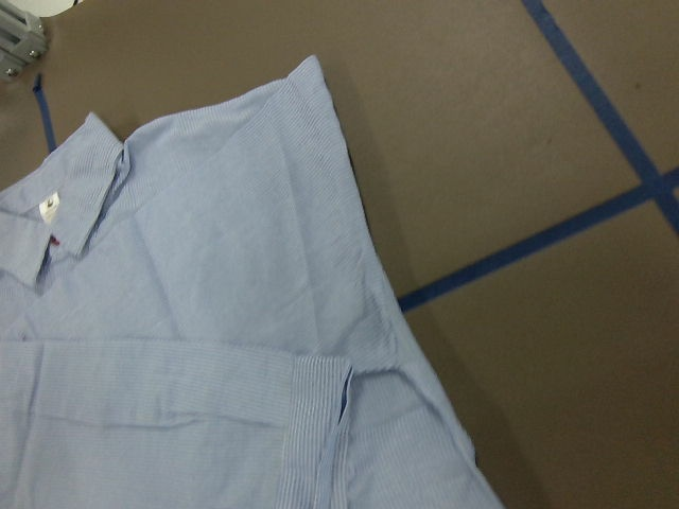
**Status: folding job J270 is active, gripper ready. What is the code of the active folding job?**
J270

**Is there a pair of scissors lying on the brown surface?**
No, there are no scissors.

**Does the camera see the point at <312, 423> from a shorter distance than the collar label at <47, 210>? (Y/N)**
Y.

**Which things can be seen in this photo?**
A shirt, a brown surface, blue tape strips and a metal part

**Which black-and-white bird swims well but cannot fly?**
The penguin is a black-and-white bird that swims well but cannot fly.

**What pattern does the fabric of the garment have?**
It has fine, narrow stripes in light blue and white.

